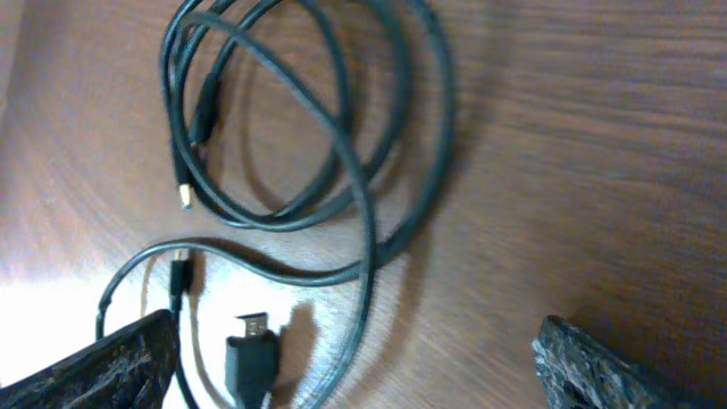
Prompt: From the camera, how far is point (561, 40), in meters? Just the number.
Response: 0.11

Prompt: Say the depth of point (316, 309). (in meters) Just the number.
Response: 0.15

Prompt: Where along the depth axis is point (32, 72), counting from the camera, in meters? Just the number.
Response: 0.56

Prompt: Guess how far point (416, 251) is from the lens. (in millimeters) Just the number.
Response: 127

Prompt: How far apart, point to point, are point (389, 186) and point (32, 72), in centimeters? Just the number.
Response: 69

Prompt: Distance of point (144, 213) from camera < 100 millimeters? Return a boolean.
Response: false

